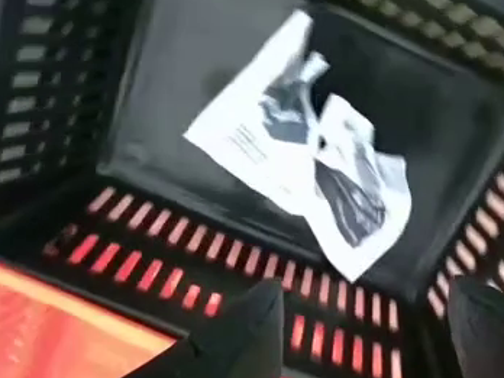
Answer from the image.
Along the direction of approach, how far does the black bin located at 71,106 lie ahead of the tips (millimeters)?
Something like 41 mm.
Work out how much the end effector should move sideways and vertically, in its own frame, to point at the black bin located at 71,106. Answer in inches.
The gripper should go 3.3 in left and 1.5 in up.
